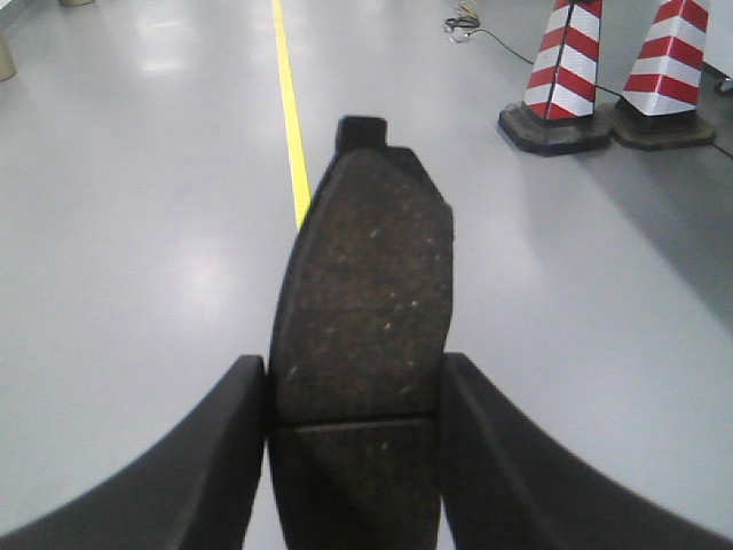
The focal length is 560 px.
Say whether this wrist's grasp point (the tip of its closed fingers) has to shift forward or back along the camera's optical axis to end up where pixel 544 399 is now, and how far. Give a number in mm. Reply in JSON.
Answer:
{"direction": "forward", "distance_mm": 1160}

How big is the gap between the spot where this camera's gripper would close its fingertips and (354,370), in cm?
0.7

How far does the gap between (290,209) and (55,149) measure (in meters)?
1.10

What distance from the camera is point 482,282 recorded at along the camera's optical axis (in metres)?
1.58

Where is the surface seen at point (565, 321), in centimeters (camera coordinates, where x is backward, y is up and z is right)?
(-145.5, -18.4, 54.0)

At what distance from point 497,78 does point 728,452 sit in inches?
74.85

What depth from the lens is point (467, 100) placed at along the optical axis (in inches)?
97.14

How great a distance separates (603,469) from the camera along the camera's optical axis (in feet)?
3.76

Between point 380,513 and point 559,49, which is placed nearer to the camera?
point 380,513

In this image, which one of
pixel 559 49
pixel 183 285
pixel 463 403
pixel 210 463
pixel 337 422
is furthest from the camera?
pixel 559 49

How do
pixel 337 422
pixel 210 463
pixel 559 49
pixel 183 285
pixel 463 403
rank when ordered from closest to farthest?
pixel 210 463 < pixel 463 403 < pixel 337 422 < pixel 183 285 < pixel 559 49

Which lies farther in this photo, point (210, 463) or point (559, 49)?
point (559, 49)

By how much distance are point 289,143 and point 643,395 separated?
150.7cm

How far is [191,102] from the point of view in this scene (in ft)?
8.47

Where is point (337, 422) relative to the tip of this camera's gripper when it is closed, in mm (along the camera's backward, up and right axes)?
(-6, -8, -4)

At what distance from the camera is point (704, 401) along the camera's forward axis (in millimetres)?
1262

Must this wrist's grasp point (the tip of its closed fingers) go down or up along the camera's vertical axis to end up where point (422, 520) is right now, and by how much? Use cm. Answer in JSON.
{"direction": "down", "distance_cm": 3.4}

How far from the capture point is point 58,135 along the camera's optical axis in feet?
7.84

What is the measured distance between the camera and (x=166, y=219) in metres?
1.87

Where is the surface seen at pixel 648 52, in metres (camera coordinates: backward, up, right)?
(-2.061, 0.714, 1.064)

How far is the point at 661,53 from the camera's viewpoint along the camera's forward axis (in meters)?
2.00

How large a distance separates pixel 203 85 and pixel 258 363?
282.2 cm

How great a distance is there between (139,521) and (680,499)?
4.290 feet

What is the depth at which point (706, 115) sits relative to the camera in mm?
2275

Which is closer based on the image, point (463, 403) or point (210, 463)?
point (210, 463)

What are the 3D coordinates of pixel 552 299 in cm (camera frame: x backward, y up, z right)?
(-151.5, -13.4, 52.9)

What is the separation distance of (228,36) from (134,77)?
673 mm
